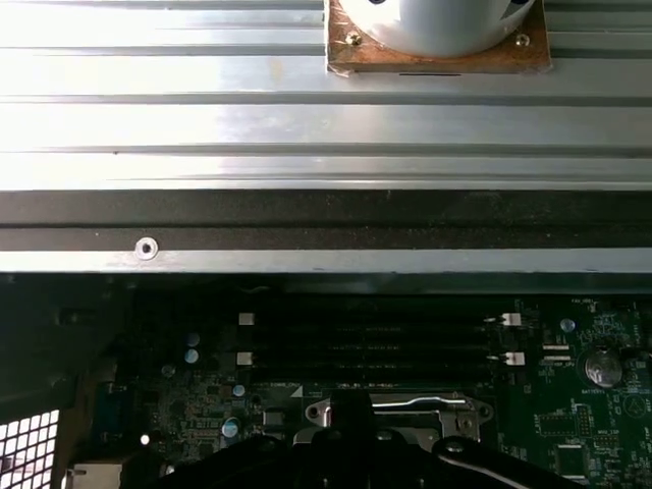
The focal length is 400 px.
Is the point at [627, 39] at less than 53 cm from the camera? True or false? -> True.
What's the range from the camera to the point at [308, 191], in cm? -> 8.9 cm.
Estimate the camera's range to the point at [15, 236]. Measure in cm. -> 8.8 cm.
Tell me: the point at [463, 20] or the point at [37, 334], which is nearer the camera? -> The point at [37, 334].
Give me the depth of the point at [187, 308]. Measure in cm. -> 23.3 cm.
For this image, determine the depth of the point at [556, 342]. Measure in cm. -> 23.0 cm.
